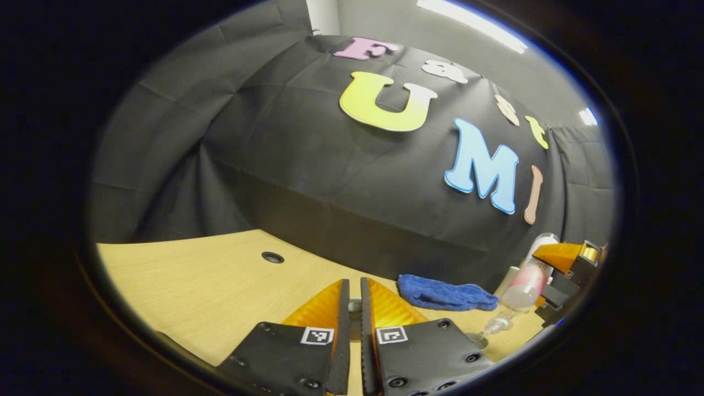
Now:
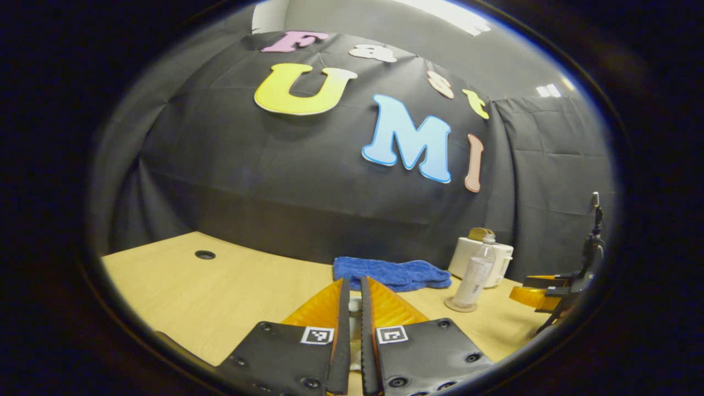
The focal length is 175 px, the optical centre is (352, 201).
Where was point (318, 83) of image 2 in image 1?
[402, 99]
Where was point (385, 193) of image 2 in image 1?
[459, 218]
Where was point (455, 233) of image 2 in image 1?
[507, 262]
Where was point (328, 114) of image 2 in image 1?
[413, 132]
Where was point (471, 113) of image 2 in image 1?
[534, 142]
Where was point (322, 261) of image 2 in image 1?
[387, 276]
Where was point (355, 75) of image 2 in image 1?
[435, 94]
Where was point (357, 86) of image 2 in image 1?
[437, 107]
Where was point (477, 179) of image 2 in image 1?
[534, 211]
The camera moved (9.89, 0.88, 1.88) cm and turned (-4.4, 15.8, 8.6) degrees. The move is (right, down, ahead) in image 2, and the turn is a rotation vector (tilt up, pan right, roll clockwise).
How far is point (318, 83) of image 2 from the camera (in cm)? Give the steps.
In image 1: (402, 99)
Lens distortion: too large to triangulate
Estimated depth ≈ 50.7 cm
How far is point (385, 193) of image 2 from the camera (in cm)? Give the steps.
In image 1: (459, 218)
Lens distortion: too large to triangulate
Estimated depth ≈ 56.5 cm
